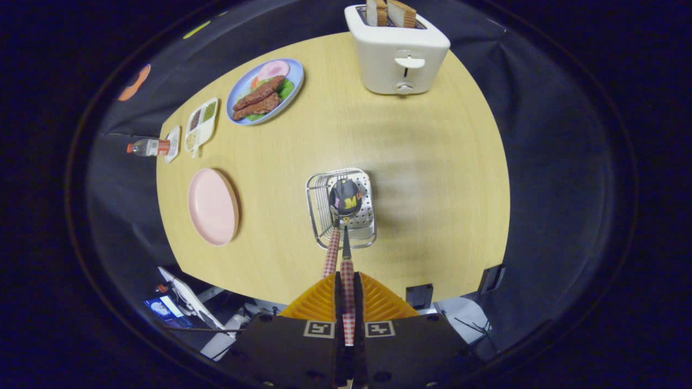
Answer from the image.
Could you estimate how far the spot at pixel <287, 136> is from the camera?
About 31.3 centimetres.
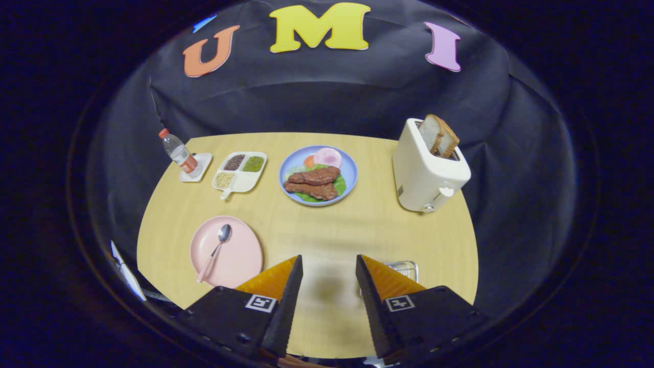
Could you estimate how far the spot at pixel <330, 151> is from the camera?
About 47.2 centimetres.
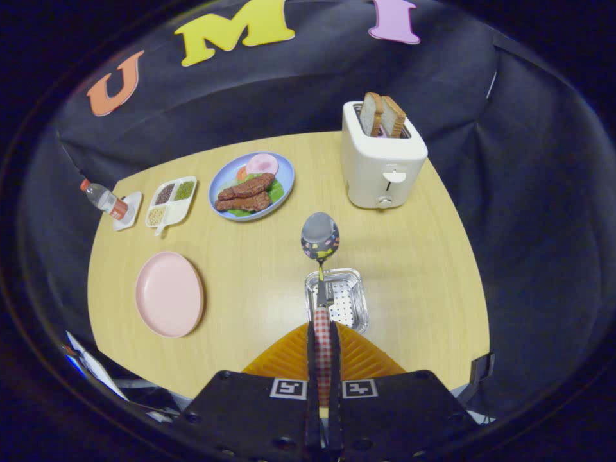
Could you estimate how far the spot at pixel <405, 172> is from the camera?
About 29.2 centimetres.
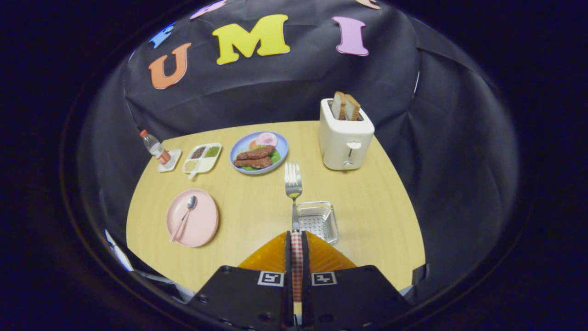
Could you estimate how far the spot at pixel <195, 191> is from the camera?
About 37.4 centimetres.
